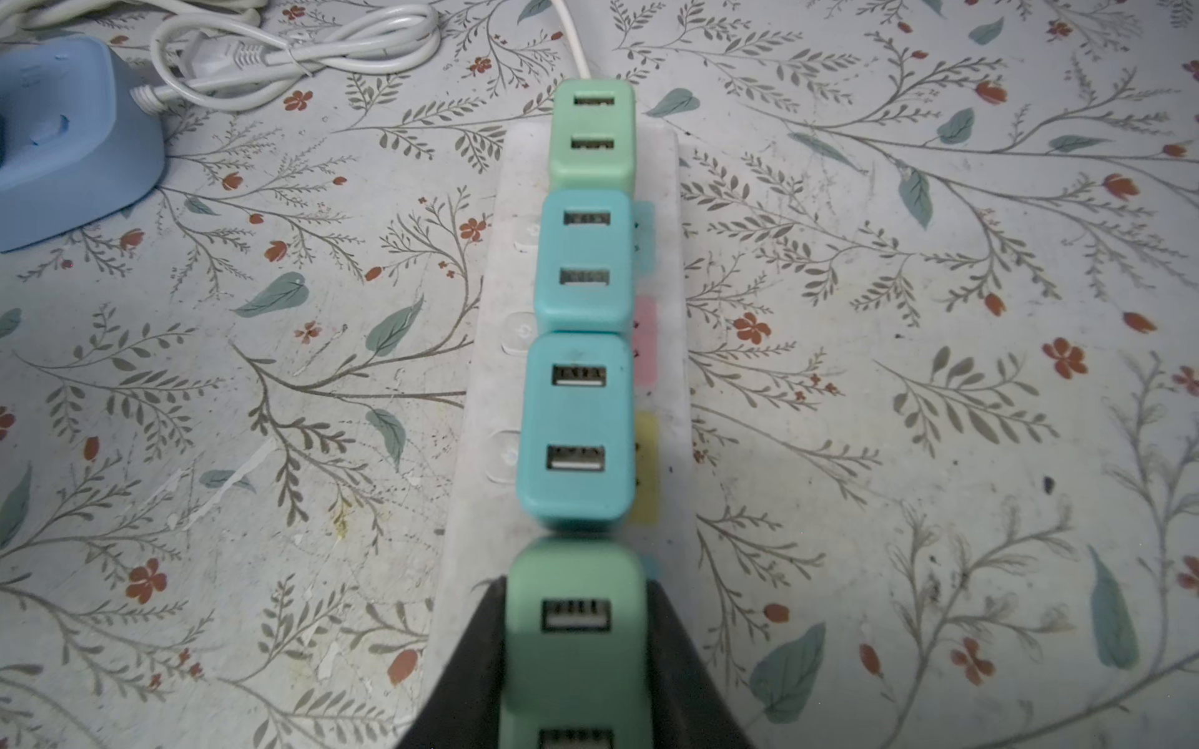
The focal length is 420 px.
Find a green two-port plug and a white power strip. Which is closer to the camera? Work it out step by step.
Green two-port plug: pixel (576, 620), depth ≈ 7.5 cm
White power strip: pixel (493, 528), depth ≈ 13.0 cm
Comparison: 7.5 < 13.0
Closer to the camera: green two-port plug
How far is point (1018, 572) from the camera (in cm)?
14.7
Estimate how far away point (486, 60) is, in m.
0.253
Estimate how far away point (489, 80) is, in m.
0.247
